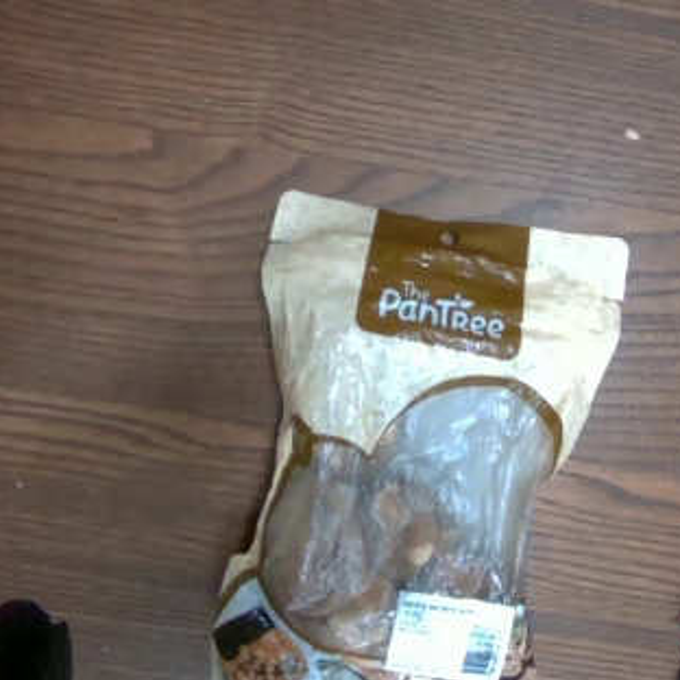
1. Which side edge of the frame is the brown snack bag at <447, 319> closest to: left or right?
Right.
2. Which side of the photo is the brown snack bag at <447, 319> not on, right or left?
Left.
